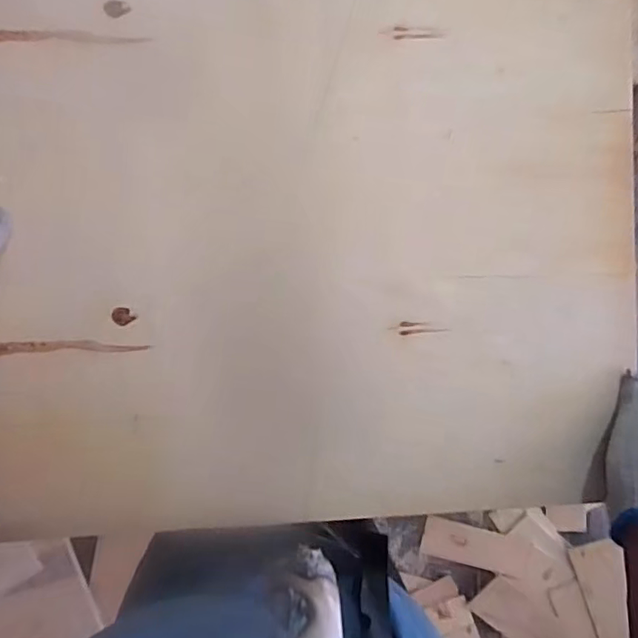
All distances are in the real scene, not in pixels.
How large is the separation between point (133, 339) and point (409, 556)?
1257 millimetres

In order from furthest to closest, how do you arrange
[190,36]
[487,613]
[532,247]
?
[487,613]
[532,247]
[190,36]

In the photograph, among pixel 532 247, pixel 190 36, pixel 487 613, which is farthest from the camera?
pixel 487 613

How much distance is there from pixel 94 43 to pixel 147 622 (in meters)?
0.456

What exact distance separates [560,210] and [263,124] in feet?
0.946

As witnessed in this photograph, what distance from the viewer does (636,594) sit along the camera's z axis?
0.463 meters

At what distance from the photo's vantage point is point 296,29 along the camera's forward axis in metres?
0.459

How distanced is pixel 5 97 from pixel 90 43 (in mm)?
86

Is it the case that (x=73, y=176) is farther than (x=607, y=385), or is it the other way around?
(x=607, y=385)

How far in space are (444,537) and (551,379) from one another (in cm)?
110.8

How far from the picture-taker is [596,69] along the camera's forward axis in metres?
0.471

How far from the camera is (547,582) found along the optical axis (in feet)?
4.801

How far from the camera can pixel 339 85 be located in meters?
0.470

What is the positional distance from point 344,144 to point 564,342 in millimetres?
283

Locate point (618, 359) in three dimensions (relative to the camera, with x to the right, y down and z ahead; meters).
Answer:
(0.282, 0.035, 0.510)

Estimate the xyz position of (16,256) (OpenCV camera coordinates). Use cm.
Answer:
(-26.5, -5.7, 46.7)

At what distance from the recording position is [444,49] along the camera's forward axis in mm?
476

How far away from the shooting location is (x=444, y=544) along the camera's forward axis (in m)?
1.493

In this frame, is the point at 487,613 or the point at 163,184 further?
the point at 487,613

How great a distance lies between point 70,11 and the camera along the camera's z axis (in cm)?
44.3

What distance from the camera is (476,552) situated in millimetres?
1483

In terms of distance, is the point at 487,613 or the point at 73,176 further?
the point at 487,613

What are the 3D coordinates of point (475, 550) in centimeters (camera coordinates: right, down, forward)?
(41.3, 60.0, 148.2)
